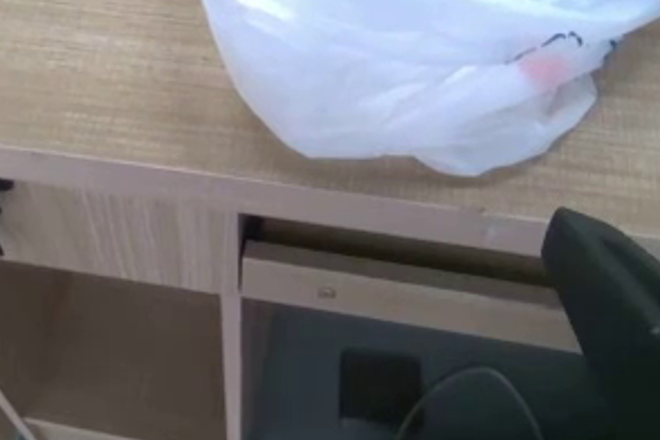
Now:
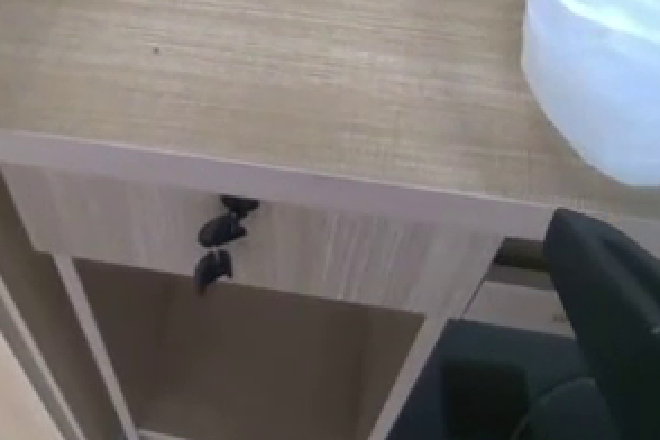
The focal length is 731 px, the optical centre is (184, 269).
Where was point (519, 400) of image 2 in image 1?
[413, 389]
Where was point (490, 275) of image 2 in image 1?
[245, 251]
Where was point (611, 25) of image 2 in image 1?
[247, 3]
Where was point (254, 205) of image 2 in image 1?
[9, 185]
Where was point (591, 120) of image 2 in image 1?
[262, 94]
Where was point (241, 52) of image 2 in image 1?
out of view
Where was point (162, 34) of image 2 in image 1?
out of view
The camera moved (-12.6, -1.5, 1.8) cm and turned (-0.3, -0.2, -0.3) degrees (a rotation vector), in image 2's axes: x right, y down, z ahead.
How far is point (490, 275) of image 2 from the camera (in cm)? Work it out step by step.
Same point in image 1: (245, 251)
Lens distortion: small
With the camera's turn undone = (245, 251) rotated by (0.3, 0.2, 0.3) degrees = (248, 247)
Parallax in x = 248 − 490 = -242 px
Pixels from centre = 248 − 184 = 64 px
Depth = (focal length × move right − pixels from centre × move ahead) ÷ parallax = (731 × (-12.6) − 64 × 1.8) ÷ (-242) = (-9210.6 − 115.2) ÷ (-242) = -9325.8 ÷ (-242) = 38.5 cm
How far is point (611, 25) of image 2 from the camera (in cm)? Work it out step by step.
Same point in image 1: (247, 3)
Lens distortion: too large to triangulate
Depth by eye ≈ 25.5 cm
